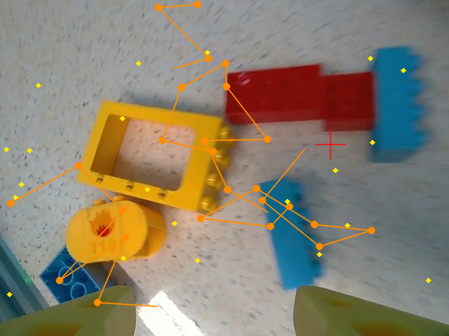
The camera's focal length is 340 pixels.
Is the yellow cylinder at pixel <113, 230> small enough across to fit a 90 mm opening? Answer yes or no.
yes

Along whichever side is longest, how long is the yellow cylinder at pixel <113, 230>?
69 mm

